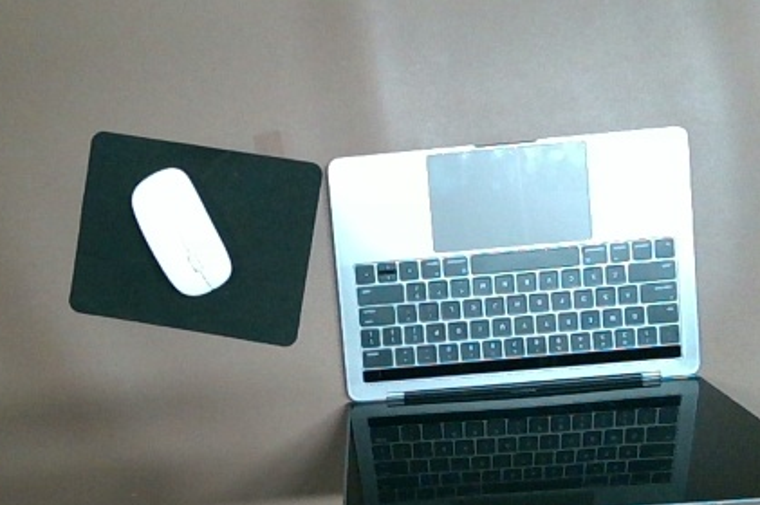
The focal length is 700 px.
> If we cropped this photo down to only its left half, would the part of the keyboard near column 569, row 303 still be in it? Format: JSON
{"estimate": "no"}
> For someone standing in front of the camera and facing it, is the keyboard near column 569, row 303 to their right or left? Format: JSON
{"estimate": "left"}
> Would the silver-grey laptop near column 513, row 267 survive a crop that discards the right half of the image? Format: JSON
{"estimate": "no"}
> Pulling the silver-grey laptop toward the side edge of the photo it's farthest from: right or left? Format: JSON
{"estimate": "left"}
